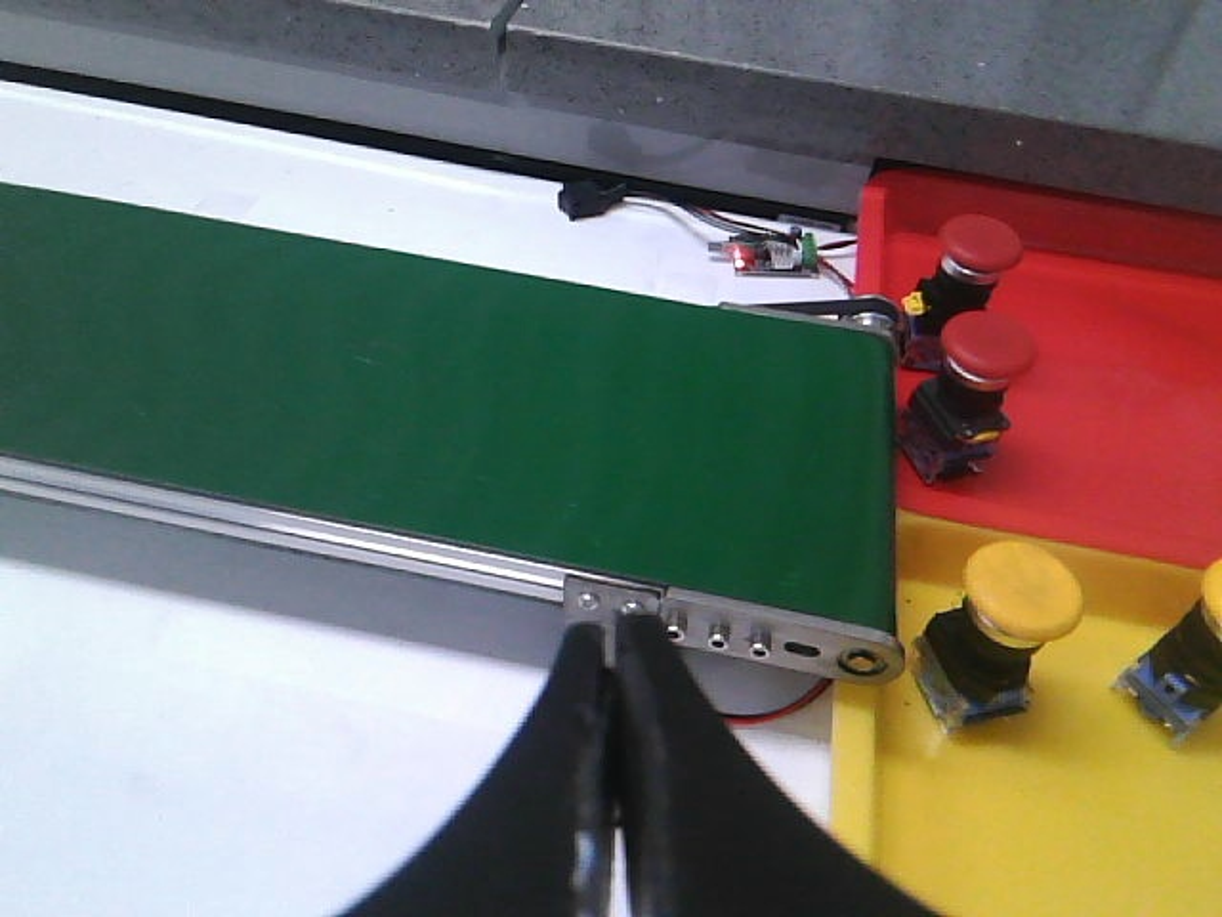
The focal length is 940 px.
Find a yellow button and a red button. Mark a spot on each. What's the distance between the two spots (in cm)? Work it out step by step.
Yellow button: pixel (1024, 593), depth ≈ 30.9 cm
Red button: pixel (978, 243), depth ≈ 43.2 cm
Gap in the image plane ≈ 14.3 cm
Depth gap = 43.2 − 30.9 = 12.3 cm
Distance = √(gap in the image plane² + depth gap²) = √(14.3² + 12.3²) = 18.9 cm
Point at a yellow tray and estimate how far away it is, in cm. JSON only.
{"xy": [1062, 807], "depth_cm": 33.9}
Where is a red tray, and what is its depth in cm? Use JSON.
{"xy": [1110, 459], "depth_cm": 45.0}
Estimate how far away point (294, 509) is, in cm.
32.5
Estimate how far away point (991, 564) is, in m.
0.32
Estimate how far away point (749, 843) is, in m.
0.07
